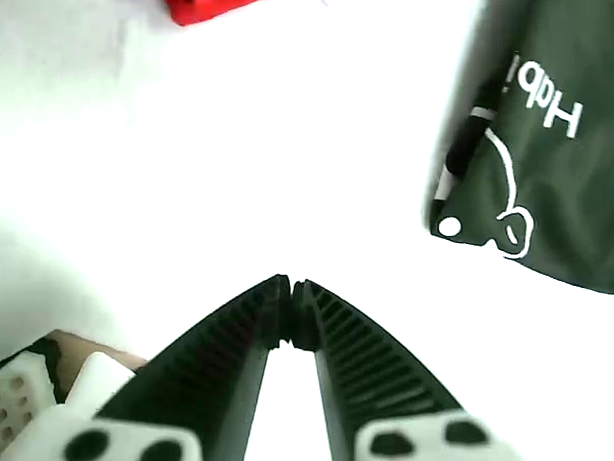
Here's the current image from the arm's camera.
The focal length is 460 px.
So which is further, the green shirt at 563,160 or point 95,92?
the green shirt at 563,160
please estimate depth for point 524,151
22.1 cm
